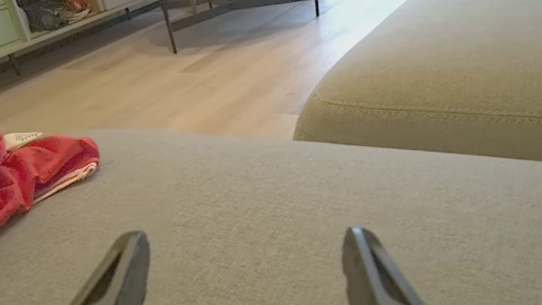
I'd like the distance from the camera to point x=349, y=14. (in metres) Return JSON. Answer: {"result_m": 2.335}
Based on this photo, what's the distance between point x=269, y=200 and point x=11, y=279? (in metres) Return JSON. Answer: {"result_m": 0.165}
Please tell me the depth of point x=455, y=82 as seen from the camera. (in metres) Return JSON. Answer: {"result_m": 0.530}
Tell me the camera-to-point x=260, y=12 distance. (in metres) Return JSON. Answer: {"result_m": 2.680}
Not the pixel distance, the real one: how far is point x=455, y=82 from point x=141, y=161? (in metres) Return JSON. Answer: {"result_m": 0.334}
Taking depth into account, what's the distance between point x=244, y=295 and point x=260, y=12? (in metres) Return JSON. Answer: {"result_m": 2.578}
